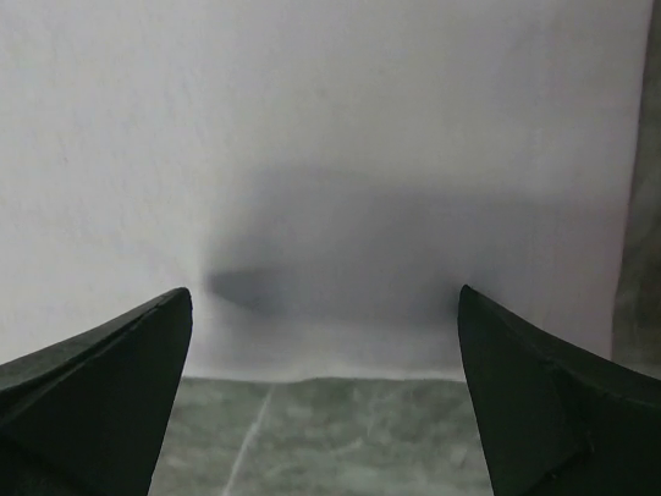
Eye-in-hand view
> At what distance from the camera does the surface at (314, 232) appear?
14.8 cm
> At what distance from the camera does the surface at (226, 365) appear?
17.5 cm
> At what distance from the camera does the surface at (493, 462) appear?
11.5 cm
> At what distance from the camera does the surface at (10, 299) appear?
17.8 cm
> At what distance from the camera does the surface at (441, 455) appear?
17.7 cm
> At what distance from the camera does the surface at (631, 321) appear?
14.4 cm
